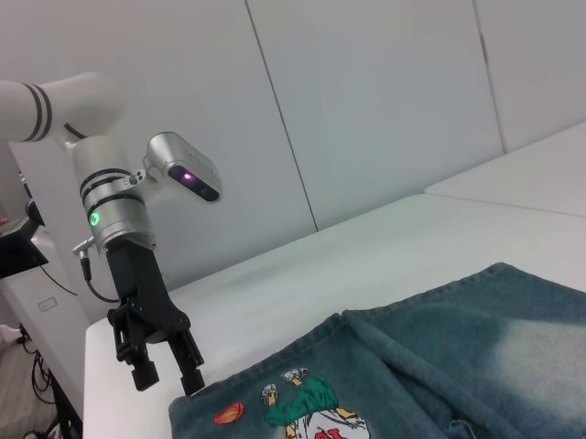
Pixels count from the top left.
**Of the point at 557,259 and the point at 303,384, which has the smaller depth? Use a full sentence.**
Of the two, the point at 557,259 and the point at 303,384, the one nearest the camera is the point at 303,384.

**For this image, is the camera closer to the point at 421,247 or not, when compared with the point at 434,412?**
Nope.

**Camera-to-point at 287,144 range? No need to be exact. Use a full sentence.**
The depth of the point at 287,144 is 92 cm.

